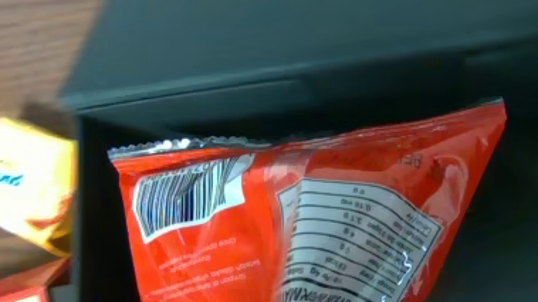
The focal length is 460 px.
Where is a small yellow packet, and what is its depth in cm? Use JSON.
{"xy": [26, 177], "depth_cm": 21.8}
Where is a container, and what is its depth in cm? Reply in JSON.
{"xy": [294, 36], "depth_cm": 12.6}
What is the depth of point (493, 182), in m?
0.179
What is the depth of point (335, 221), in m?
0.095
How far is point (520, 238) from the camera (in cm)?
17.5
